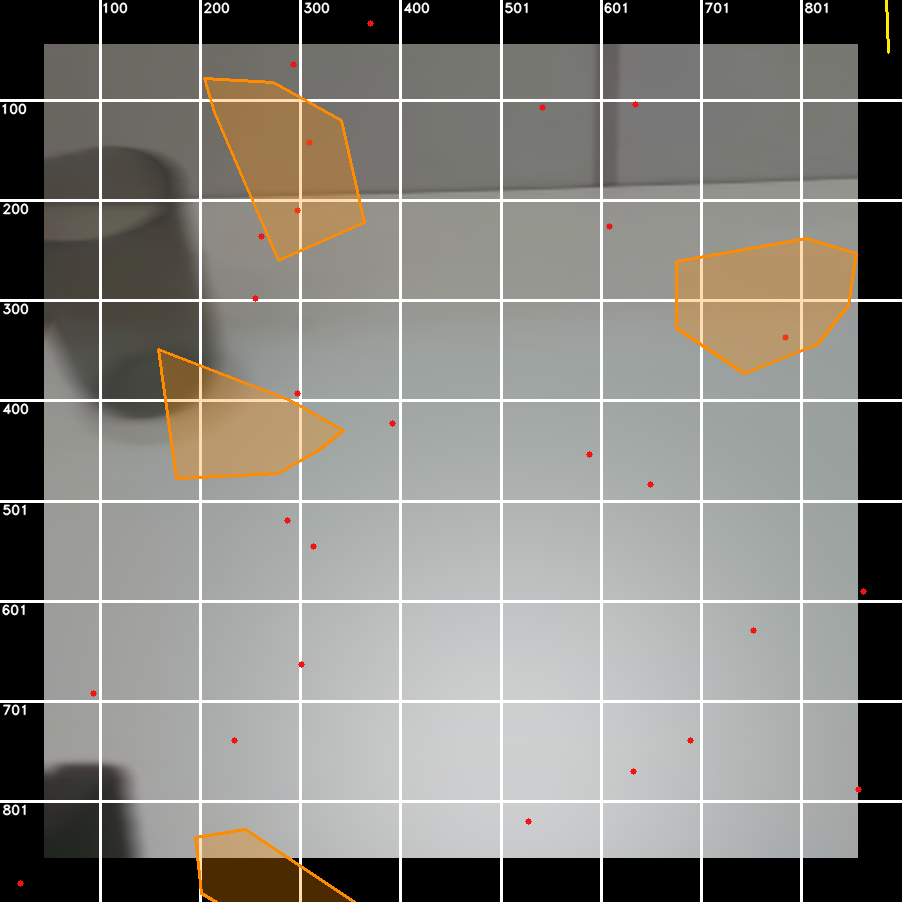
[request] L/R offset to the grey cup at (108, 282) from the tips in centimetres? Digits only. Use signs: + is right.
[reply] -19.4
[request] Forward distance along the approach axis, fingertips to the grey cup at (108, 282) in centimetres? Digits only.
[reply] 36.3
